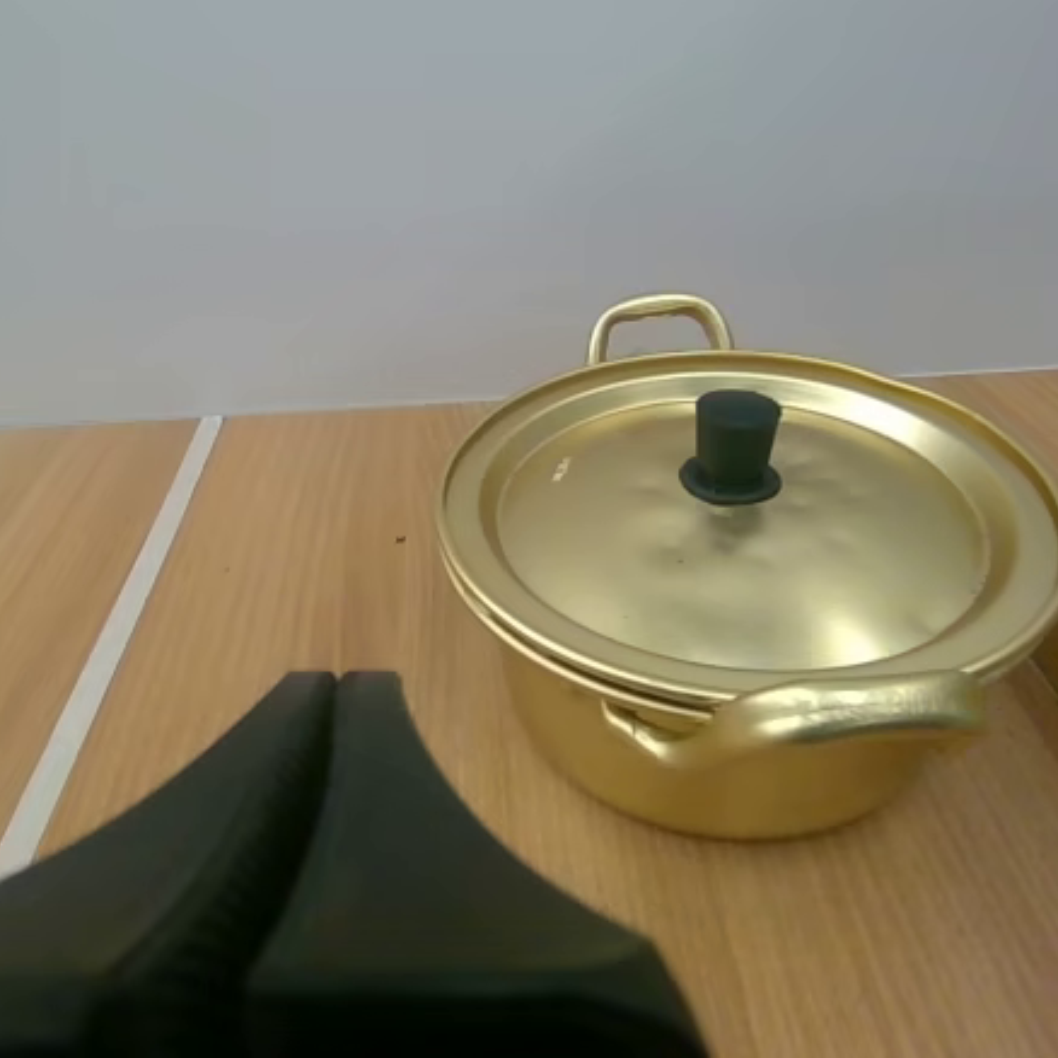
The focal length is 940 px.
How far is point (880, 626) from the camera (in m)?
0.220
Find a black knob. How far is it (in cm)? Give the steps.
Pixel: (728, 472)
Opposite edges: (731, 390), (731, 503)
Apparent size = 503 - 390 = 113 px
Actual size ~ 3.2 cm
Distance = focal length * actual size / apparent size = 940 * 3.2 / 113 = 26.6 cm
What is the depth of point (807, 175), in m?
0.413
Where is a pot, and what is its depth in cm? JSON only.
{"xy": [754, 573], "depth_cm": 23.4}
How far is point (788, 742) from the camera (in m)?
0.179
